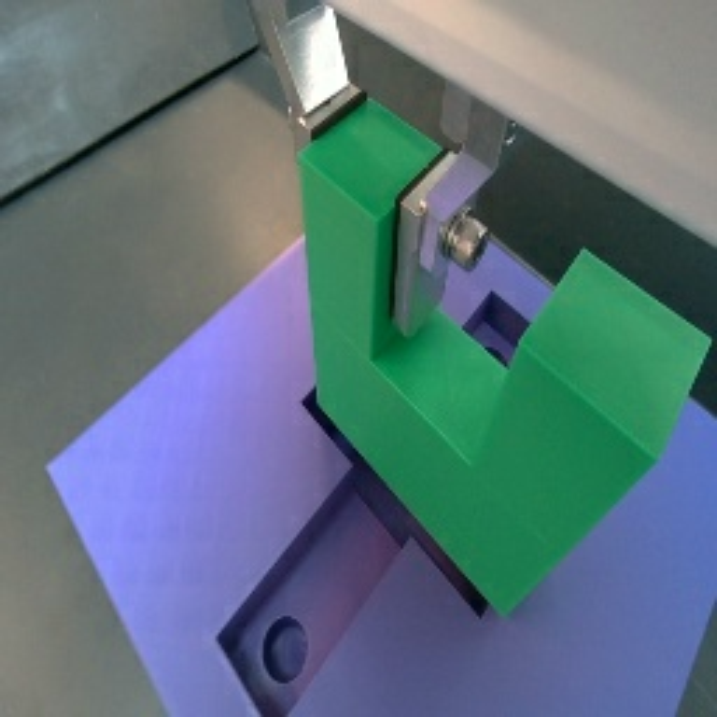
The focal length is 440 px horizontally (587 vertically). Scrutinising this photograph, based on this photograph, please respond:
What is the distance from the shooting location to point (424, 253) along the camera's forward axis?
120 millimetres

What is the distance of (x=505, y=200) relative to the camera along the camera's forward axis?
33.5cm

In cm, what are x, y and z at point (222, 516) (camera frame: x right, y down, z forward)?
(-5.4, 5.1, 18.5)

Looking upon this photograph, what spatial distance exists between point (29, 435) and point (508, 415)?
0.918 feet

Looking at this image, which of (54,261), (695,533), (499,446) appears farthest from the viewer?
(54,261)

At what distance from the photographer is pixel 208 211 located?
1.132 ft

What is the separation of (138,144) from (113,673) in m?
0.32

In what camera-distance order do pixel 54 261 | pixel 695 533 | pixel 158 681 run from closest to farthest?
1. pixel 158 681
2. pixel 695 533
3. pixel 54 261

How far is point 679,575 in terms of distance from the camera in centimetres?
17.3

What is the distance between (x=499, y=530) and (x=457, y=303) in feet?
0.38

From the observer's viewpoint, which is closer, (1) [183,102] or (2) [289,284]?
(2) [289,284]

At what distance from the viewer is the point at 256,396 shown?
210mm

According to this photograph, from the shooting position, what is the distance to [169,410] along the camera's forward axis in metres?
0.21

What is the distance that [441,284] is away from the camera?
0.14m

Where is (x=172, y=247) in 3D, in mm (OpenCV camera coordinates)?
(-135, -63, 329)

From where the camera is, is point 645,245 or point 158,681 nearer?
point 158,681

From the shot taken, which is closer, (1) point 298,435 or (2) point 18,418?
(1) point 298,435

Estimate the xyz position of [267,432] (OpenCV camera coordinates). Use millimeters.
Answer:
(-38, 26, 202)

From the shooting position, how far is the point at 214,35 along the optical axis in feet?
1.40

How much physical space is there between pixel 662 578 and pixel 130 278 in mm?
336

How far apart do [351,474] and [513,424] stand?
102 mm

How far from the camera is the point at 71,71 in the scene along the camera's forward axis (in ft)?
1.21

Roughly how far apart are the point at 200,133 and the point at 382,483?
31.0cm
